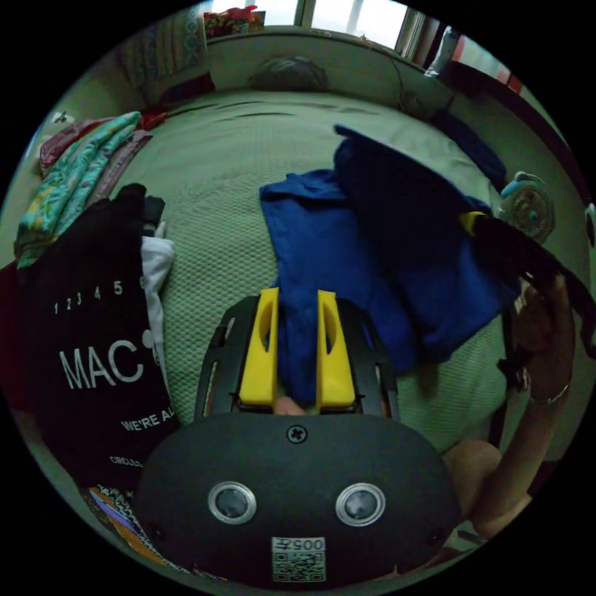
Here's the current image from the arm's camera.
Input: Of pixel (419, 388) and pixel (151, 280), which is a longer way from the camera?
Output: Pixel (419, 388)
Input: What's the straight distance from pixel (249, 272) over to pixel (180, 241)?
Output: About 11.7 cm
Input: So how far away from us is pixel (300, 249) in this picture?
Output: About 20.5 cm
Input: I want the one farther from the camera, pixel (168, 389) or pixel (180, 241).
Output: Pixel (180, 241)
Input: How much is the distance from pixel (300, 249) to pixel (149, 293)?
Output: About 17.8 cm
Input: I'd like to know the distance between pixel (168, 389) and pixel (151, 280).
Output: About 12.2 cm
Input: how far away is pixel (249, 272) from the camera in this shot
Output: About 19.9 cm
